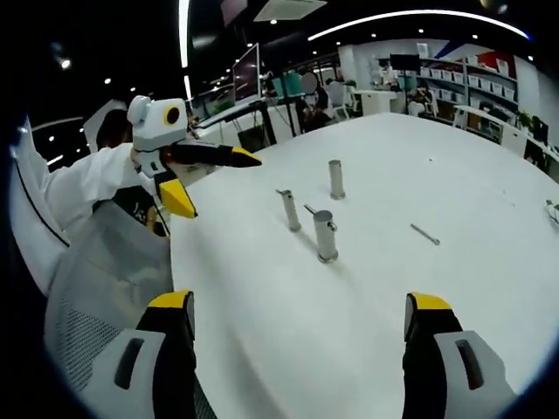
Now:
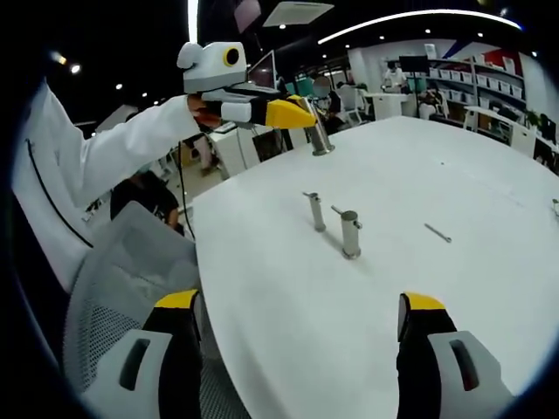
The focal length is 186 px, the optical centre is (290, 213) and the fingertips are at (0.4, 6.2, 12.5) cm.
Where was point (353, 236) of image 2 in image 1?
[328, 238]
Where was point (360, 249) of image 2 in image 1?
[337, 252]
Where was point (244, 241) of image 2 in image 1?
[216, 242]
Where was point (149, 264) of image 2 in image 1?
[125, 265]
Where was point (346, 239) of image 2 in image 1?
[320, 242]
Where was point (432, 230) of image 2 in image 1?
[419, 231]
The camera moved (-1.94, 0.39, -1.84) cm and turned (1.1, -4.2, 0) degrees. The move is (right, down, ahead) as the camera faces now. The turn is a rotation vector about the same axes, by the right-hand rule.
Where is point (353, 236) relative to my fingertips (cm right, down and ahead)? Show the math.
In image 1: (328, 238)
Lens distortion: too large to triangulate
Estimated depth ≈ 20.6 cm
Right of the camera ≈ 7.2 cm
Down from the camera ≈ 2.6 cm
Offset = (right, down, depth) − fingertips = (7.2, 2.6, 20.6) − (0.4, 6.2, 12.5) = (6.8, -3.6, 8.1) cm
Is that point where the fingertips would close? no
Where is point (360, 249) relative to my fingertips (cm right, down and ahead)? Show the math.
In image 1: (337, 252)
Lens distortion: small
Corrected for the turn = (337, 252) rotated by (-1.1, 4.2, 0) degrees = (352, 257)
Shift in x = 352 − 360 = -8 px, too small to triangulate
Estimated depth ≈ 23.3 cm
Right of the camera ≈ 9.3 cm
Down from the camera ≈ 4.8 cm
Offset = (right, down, depth) − fingertips = (9.3, 4.8, 23.3) − (0.4, 6.2, 12.5) = (8.9, -1.4, 10.8) cm
Is that point where the fingertips would close? no
